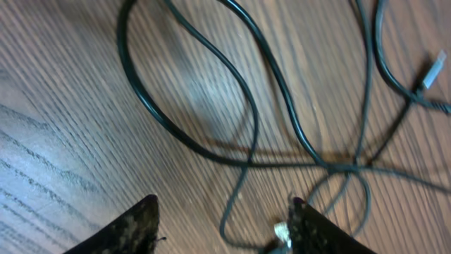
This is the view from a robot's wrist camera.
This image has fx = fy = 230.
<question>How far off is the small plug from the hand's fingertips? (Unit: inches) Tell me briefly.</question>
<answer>The straight-line distance between the gripper tips and the small plug is 8.5 inches.</answer>
